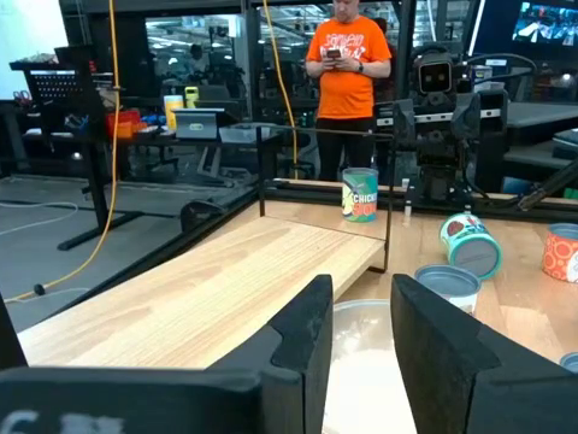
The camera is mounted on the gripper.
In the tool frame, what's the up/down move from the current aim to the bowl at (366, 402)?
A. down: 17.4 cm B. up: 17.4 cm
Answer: A
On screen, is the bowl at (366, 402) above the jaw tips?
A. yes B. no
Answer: B
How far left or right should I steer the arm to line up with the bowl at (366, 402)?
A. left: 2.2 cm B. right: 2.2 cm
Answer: B
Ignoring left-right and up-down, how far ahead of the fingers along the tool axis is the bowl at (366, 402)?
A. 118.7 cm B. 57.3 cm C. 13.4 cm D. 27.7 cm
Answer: C
